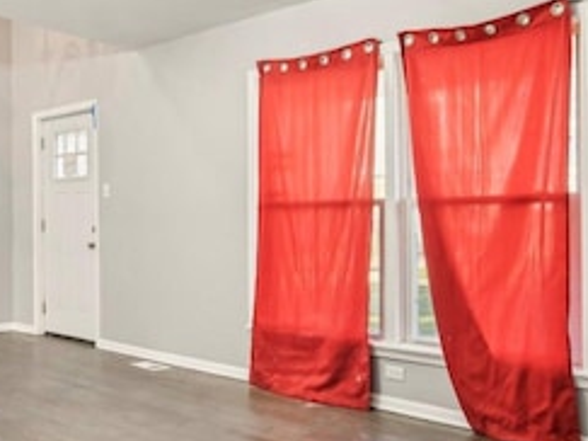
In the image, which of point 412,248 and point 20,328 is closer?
point 412,248

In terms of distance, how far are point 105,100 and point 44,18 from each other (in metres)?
1.18

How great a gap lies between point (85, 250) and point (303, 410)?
2.95 m

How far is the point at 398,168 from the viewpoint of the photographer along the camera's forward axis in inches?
150

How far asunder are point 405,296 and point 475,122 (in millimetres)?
1097

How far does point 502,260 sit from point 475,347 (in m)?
0.48

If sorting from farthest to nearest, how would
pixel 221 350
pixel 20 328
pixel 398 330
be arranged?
pixel 20 328, pixel 221 350, pixel 398 330

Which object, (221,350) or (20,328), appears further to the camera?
(20,328)

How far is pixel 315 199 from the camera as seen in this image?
4091mm

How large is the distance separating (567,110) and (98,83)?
13.2 ft

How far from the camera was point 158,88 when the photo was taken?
512 cm

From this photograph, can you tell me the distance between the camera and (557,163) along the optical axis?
3.18 m

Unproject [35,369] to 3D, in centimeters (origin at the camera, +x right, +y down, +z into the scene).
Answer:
(-200, 114, 478)

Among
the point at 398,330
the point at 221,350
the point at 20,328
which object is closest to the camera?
the point at 398,330

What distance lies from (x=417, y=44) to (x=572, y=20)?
81 centimetres

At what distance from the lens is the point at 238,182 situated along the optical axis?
458cm

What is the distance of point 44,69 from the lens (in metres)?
6.19

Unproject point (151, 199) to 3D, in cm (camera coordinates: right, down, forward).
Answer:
(-118, -16, 515)

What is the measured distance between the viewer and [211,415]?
369 centimetres

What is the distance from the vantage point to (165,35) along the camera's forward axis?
194 inches

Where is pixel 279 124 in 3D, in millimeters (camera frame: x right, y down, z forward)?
(-110, -641, 4283)

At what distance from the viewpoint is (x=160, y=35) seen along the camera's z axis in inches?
193
